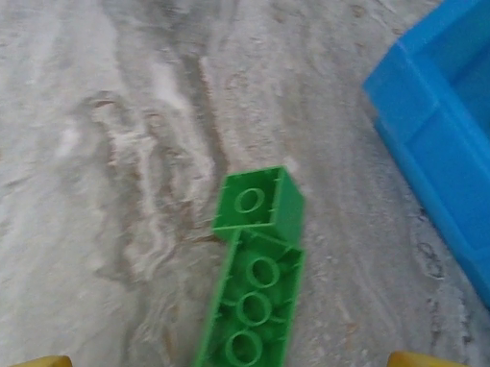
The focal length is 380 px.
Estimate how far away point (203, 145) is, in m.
0.200
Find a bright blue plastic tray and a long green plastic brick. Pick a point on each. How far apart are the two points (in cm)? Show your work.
Bright blue plastic tray: at (440, 88), depth ≈ 17.8 cm
Long green plastic brick: at (248, 327), depth ≈ 14.9 cm
Gap in the image plane ≈ 14.1 cm
Depth gap = 17.8 − 14.9 = 2.9 cm
Total distance = √(gap in the image plane² + depth gap²) = √(14.1² + 2.9²) = 14.4 cm
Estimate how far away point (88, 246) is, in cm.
16.3
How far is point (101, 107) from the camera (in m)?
0.193
